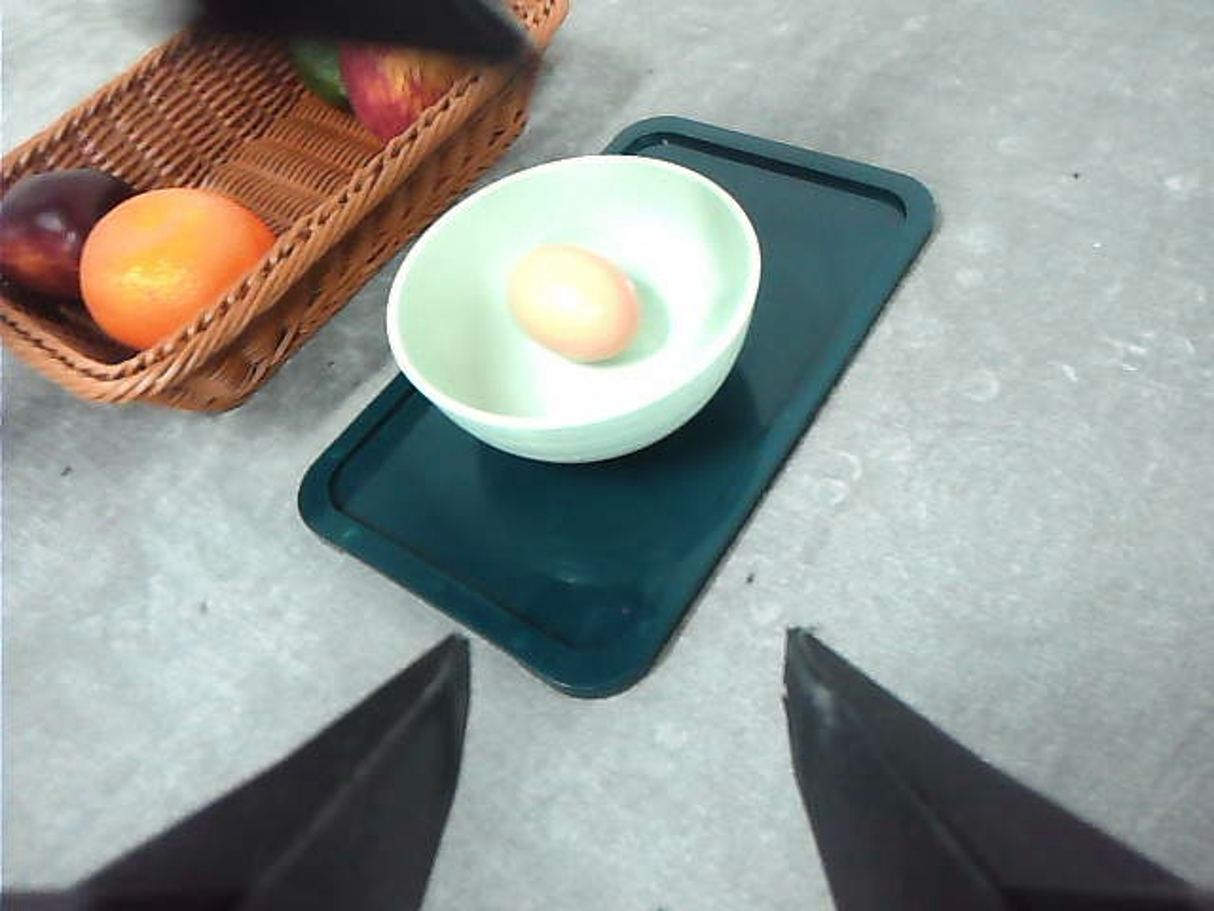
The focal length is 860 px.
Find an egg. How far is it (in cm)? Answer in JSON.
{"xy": [571, 298], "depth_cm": 32.8}
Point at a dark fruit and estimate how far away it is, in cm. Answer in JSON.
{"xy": [55, 224], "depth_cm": 36.5}
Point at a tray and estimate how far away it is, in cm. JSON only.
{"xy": [807, 283], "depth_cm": 36.4}
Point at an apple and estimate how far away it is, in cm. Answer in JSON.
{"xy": [422, 78], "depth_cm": 39.2}
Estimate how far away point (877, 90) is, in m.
0.43
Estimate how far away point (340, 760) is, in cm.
8.7
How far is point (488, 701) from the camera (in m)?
0.29
